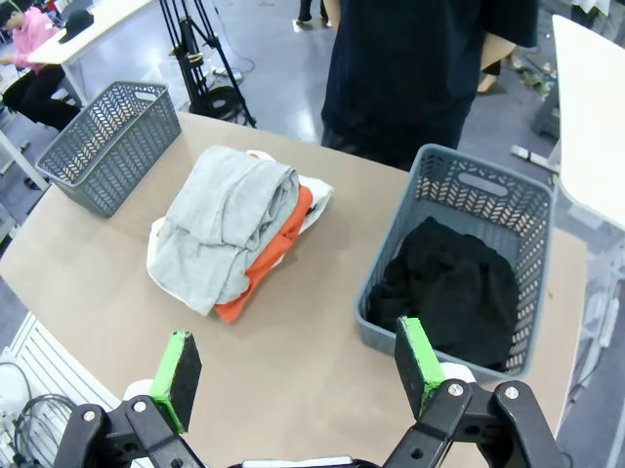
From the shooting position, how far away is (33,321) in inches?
28.33

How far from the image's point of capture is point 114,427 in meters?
0.083

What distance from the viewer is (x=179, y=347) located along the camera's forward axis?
118mm

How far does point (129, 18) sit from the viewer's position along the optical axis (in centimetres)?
143.1

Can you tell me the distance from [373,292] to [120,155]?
548mm

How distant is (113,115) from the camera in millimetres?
774

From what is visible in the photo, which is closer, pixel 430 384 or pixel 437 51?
pixel 430 384

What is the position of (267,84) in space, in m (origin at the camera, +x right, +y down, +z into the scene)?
(-0.312, -1.087, 2.260)

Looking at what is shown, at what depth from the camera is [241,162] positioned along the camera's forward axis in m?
0.525

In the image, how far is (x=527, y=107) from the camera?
6.613ft

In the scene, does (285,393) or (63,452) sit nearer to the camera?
(63,452)

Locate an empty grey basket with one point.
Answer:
(108, 147)

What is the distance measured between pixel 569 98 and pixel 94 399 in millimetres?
1421

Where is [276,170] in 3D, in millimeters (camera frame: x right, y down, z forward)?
(-50, -103, 493)

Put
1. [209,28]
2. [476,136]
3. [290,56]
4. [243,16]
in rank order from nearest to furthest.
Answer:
1. [209,28]
2. [476,136]
3. [290,56]
4. [243,16]

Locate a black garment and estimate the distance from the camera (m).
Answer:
[449, 292], 0.455 m

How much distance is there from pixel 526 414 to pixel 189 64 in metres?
1.649

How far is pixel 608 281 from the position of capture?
1.300 m

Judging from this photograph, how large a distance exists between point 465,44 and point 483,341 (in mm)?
518
